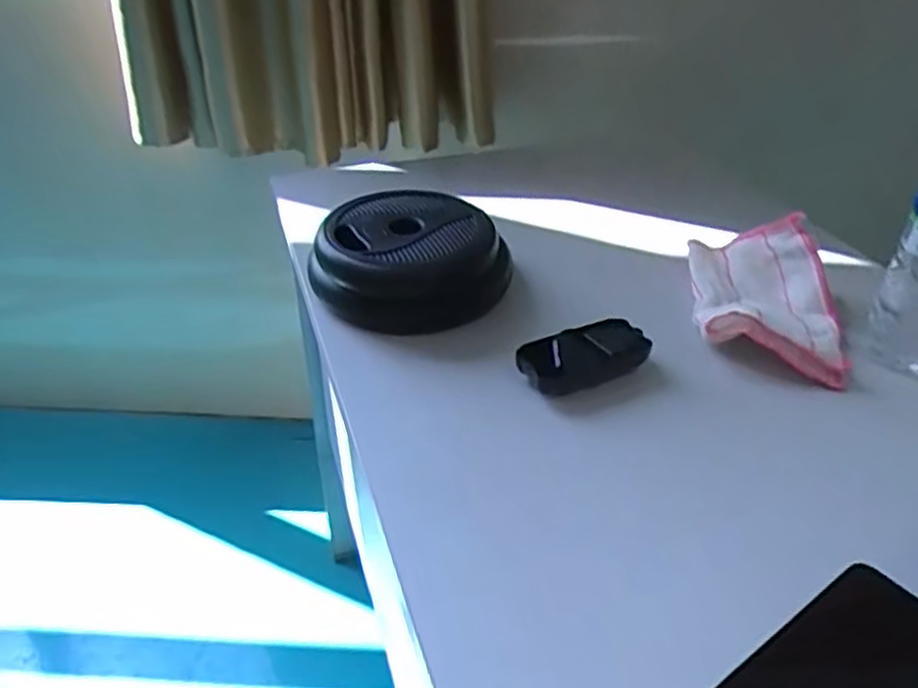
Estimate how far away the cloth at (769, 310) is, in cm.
66.3
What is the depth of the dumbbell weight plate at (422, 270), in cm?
69.4
